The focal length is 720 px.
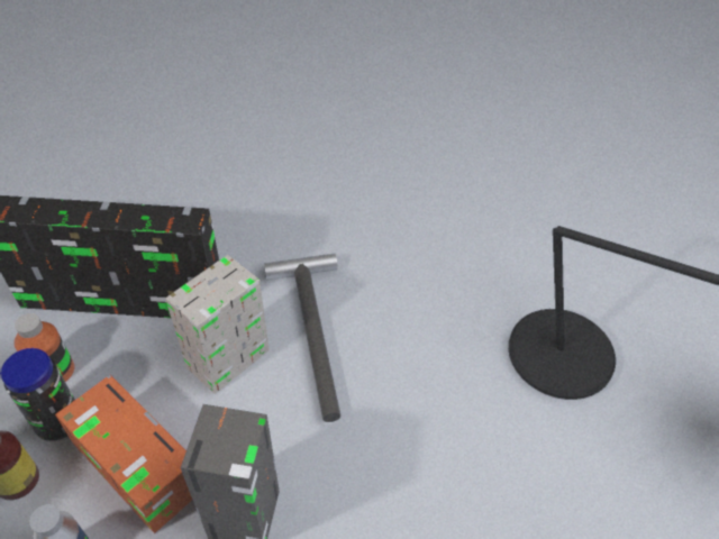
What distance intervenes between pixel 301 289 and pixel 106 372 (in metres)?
0.297

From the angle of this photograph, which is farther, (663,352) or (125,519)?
(663,352)

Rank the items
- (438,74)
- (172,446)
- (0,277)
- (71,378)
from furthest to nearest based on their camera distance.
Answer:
(438,74) > (0,277) > (71,378) > (172,446)

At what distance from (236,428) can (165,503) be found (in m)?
0.180

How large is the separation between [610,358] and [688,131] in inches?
23.30

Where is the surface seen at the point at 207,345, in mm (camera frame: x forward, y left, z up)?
(894, 189, -94)

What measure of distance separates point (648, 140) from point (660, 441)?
631mm

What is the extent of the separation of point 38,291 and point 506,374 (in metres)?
0.674

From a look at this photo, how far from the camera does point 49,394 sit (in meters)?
0.857

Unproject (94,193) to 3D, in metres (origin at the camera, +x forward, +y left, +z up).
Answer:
(1.224, 0.450, 0.129)

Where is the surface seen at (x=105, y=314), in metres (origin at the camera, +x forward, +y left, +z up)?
(1.059, 0.374, -0.067)

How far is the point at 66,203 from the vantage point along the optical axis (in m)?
0.945

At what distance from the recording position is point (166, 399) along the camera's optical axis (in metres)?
0.970

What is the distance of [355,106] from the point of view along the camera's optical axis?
1394 mm

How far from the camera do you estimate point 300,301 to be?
1.059 m

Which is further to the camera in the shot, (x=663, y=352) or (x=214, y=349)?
(x=663, y=352)

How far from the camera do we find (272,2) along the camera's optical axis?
1.637 meters

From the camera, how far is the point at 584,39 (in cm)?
156.1

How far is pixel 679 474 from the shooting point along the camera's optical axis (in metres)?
0.913

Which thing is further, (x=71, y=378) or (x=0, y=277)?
(x=0, y=277)

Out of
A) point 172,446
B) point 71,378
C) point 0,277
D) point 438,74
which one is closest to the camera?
point 172,446

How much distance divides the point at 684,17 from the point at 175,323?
136.4cm

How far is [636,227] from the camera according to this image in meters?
1.196
